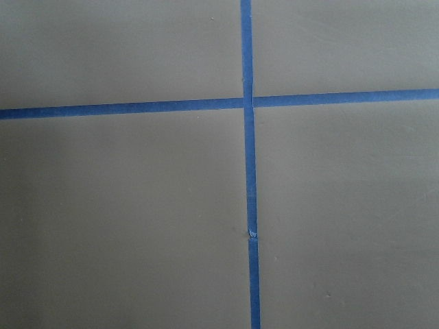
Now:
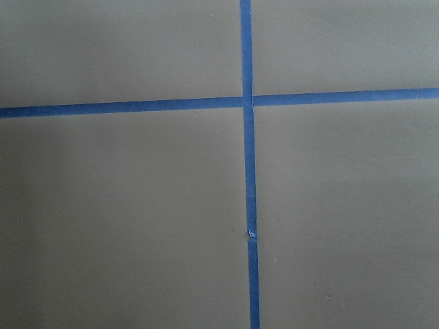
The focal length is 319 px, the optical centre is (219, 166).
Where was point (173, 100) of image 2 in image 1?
[175, 101]
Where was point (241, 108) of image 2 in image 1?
[242, 109]
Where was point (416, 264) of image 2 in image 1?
[415, 264]
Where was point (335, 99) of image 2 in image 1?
[334, 100]
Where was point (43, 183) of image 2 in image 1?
[46, 183]
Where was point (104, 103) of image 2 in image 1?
[107, 105]
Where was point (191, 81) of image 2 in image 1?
[192, 82]
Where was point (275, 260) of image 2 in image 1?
[275, 259]
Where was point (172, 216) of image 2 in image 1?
[174, 216]
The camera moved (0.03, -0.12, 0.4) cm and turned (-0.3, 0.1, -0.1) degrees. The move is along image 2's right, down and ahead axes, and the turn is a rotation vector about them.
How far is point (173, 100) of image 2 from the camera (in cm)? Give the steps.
Same point in image 1: (175, 101)
Lens distortion: small
Without the rotation = (175, 101) rotated by (0.3, -0.1, 0.1) degrees = (174, 99)
Parallax in x = 174 − 173 = 1 px, too small to triangulate
Depth ≈ 30.9 cm
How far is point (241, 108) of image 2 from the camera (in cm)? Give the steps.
Same point in image 1: (242, 109)
Lens distortion: small
Without the rotation = (242, 109) rotated by (0.3, -0.1, 0.1) degrees = (242, 107)
Parallax in x = 242 − 241 = 1 px, too small to triangulate
Depth ≈ 30.8 cm
